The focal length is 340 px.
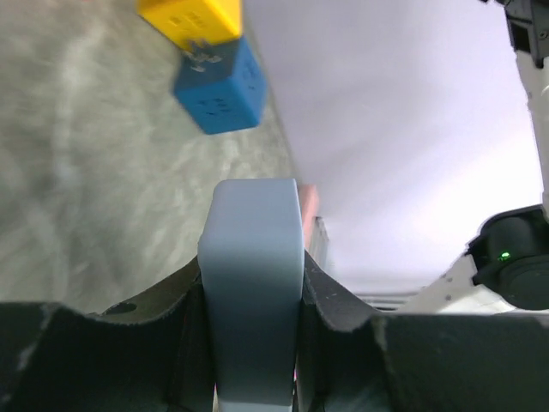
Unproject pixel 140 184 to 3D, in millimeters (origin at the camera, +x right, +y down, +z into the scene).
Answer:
(-95, -17, 239)

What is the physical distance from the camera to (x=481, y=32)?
42.5 centimetres

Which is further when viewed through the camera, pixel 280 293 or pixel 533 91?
pixel 533 91

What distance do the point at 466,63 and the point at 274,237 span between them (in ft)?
1.634

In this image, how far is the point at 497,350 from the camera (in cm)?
3.3

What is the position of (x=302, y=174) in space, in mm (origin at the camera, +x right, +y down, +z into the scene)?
(56, -65, 651)

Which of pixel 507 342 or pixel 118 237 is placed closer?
pixel 507 342

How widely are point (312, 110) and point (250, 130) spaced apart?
0.163m

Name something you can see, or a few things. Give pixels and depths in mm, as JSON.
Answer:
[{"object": "blue cube", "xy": [221, 95], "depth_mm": 276}]

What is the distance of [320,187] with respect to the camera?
66.6 centimetres

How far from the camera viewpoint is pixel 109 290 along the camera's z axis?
209 mm

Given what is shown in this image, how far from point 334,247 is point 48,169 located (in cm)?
67.7

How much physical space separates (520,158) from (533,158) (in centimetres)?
1.8

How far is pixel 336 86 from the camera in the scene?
1.687ft

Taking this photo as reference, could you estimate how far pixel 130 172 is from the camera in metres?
0.232

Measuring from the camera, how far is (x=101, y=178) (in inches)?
8.20

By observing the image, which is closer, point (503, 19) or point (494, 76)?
point (503, 19)

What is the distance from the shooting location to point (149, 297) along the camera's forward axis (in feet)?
0.266
